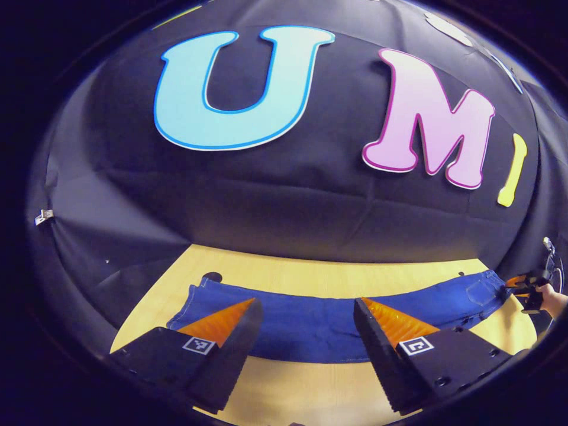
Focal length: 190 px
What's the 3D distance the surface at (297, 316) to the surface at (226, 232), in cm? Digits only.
27.9

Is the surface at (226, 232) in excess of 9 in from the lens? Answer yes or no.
Yes

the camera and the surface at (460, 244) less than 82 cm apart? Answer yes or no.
Yes

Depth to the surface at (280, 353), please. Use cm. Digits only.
24.7

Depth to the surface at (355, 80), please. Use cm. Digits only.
22.1

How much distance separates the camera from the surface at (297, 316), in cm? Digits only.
33.3

